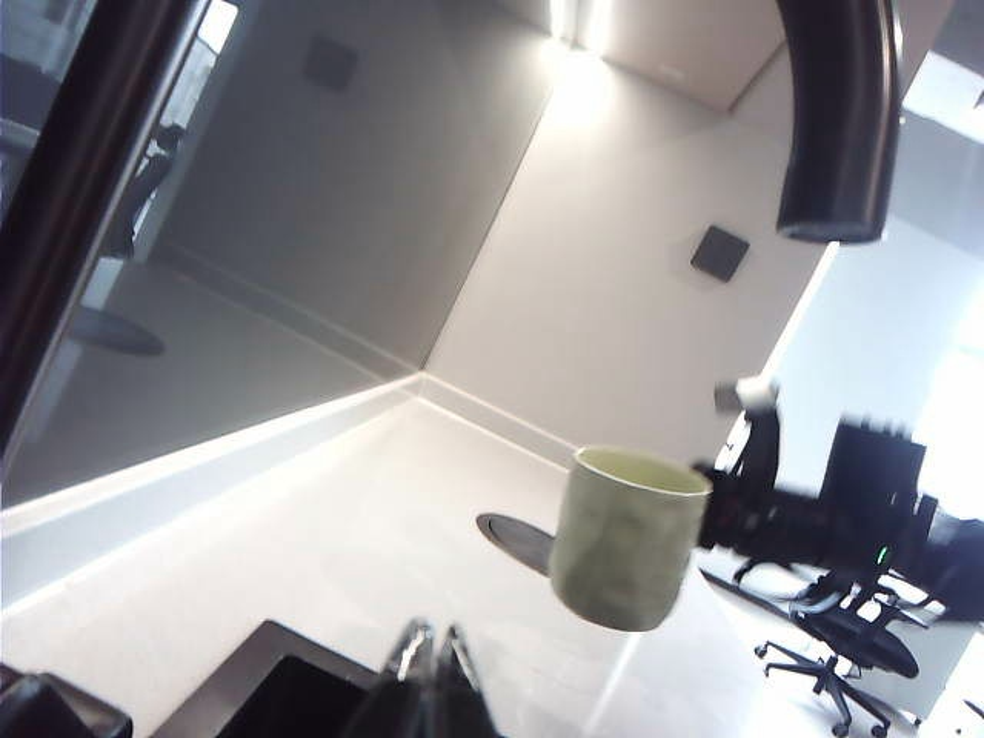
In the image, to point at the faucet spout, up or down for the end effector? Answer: up
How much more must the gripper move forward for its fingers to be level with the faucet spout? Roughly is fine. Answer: approx. 10 cm
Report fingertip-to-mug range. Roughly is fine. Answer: approx. 33 cm
